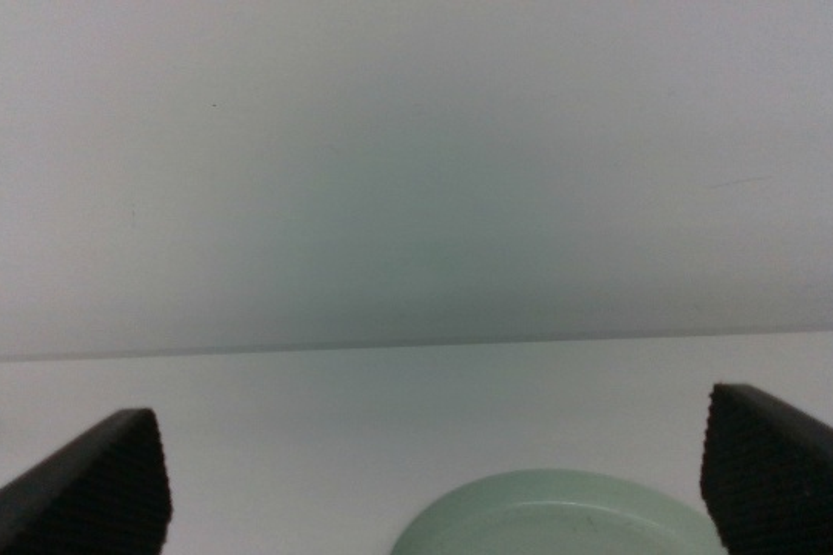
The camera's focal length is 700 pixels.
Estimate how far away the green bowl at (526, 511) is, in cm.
39.7
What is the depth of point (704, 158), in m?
0.63
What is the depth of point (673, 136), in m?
0.62
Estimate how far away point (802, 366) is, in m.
0.57
